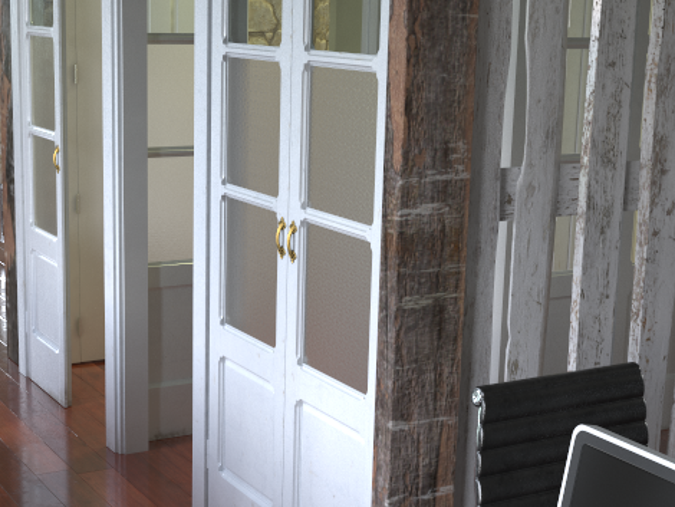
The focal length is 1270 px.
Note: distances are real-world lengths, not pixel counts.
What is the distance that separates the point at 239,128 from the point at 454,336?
1.36 meters

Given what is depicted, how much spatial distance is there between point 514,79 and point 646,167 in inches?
62.7

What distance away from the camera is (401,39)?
2568 mm

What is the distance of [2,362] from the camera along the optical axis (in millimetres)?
6117

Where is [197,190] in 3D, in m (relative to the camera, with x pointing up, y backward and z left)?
(0.20, -4.09, 0.45)

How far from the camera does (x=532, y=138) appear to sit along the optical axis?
111 inches

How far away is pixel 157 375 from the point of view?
5.07 metres

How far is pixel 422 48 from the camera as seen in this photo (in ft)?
8.47

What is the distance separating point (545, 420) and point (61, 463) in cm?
276

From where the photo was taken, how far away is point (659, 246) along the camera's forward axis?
3.09m

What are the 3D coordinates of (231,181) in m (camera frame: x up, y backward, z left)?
(0.22, -3.93, 0.33)

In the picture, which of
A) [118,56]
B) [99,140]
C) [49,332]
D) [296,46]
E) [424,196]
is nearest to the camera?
[424,196]

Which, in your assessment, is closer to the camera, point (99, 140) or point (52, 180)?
point (52, 180)

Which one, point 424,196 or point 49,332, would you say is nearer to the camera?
point 424,196

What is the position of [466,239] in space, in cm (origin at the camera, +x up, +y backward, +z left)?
(3, -272, -27)

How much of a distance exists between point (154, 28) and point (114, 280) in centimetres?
97

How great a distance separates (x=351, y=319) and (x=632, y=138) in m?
2.09

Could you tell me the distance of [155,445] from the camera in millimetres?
5039

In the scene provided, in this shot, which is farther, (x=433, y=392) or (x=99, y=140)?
(x=99, y=140)

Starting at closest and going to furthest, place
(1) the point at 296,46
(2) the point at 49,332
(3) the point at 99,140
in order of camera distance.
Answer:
(1) the point at 296,46
(2) the point at 49,332
(3) the point at 99,140

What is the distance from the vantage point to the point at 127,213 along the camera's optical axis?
15.6ft

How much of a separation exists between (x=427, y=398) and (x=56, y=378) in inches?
123

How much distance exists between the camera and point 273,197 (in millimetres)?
3705
